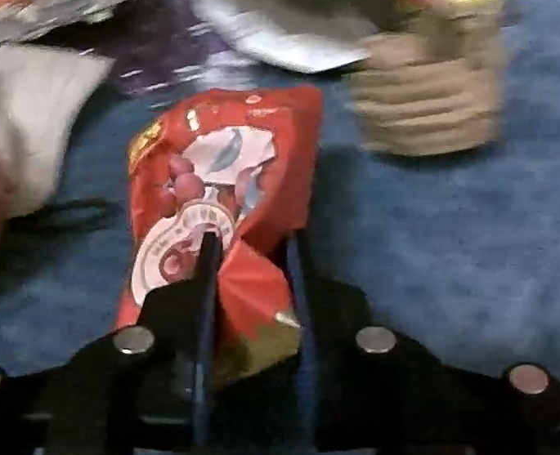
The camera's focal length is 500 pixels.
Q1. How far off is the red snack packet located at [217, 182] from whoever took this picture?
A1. The camera is separated from the red snack packet located at [217, 182] by 12.1 cm.

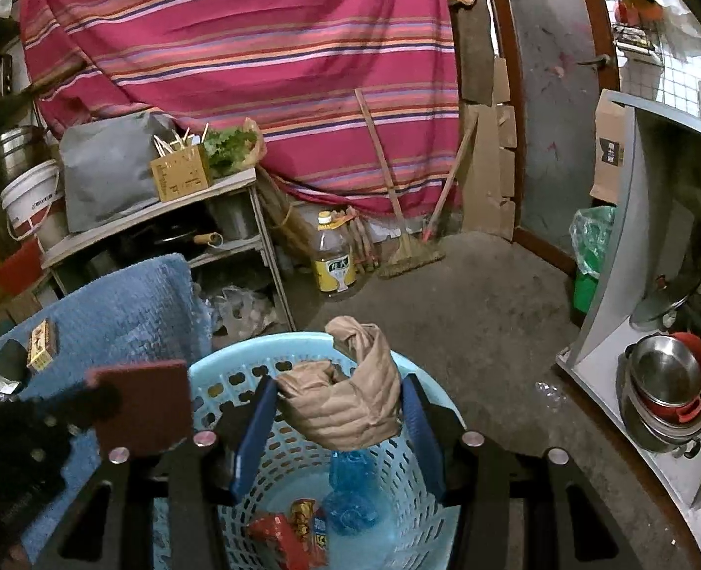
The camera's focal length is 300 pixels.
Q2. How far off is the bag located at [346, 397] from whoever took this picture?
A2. The camera is separated from the bag located at [346, 397] by 10.1 cm.

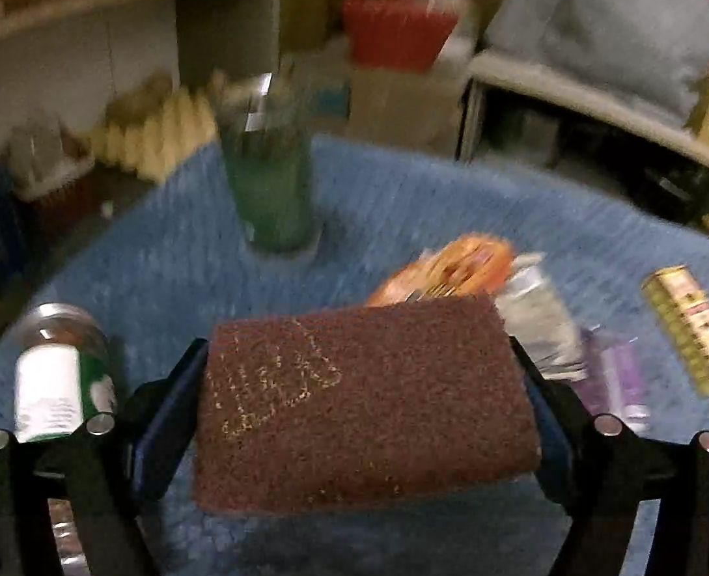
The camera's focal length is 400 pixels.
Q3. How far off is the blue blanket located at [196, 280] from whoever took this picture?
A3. The camera is separated from the blue blanket located at [196, 280] by 26.8 cm.

